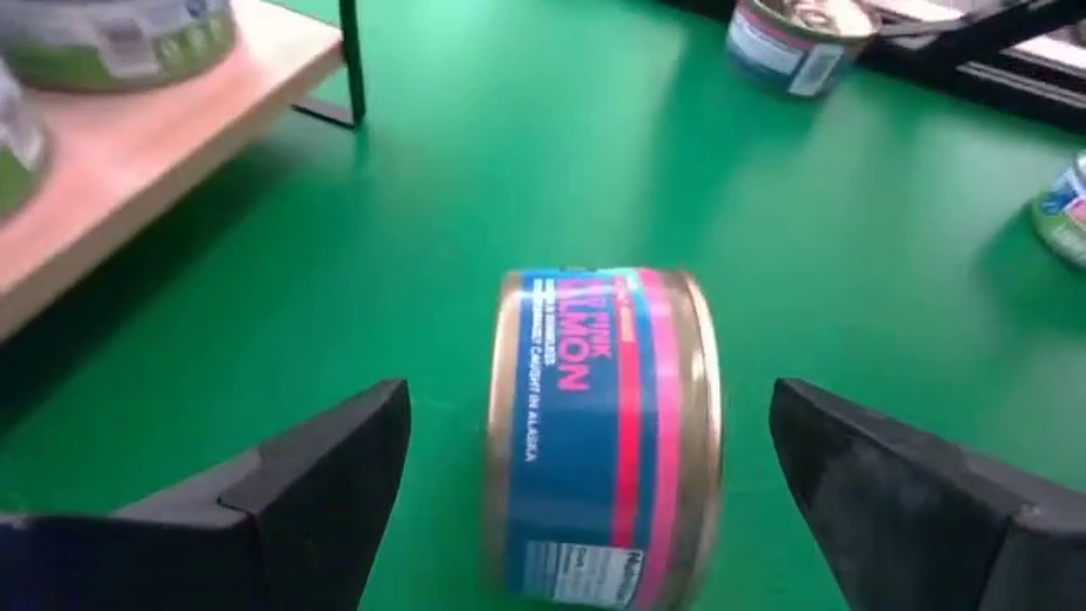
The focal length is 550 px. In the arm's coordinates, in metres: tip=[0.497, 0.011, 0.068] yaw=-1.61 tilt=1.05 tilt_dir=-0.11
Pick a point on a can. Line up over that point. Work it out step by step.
Can: pixel (606, 431)
Going straight down, the gripper lands at: (597, 405)
Offset right in the picture ≈ 0.000 m
Offset up in the picture ≈ -0.008 m
Picture right, in the arm's axes = (cos(yaw), sin(yaw)) = (cos(-1.61), sin(-1.61)) = (-0.039, -0.999)
Picture up, in the arm's axes = (-sin(yaw), cos(yaw)) = (0.999, -0.039)
Move = offset right × picture right + offset up × picture up = 0.000 × (-0.039, -0.999) + (-0.008) × (0.999, -0.039) = (-0.008, 0.000) m
Target = tip + move = (0.497, 0.011) + (-0.008, 0.000) = (0.489, 0.011) m
Distance to move = √((-0.008)² + 0.000²) = 0.008 m
Lined up before moving (within 0.02 m)? 0.008 < 0.02, so yes
